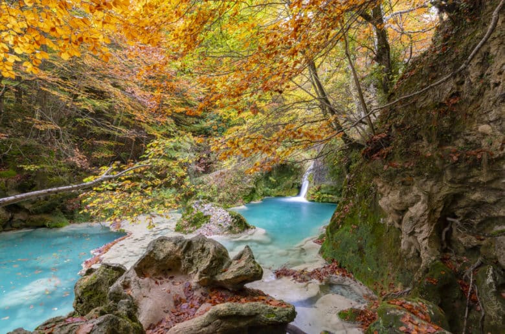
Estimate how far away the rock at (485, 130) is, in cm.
310.4
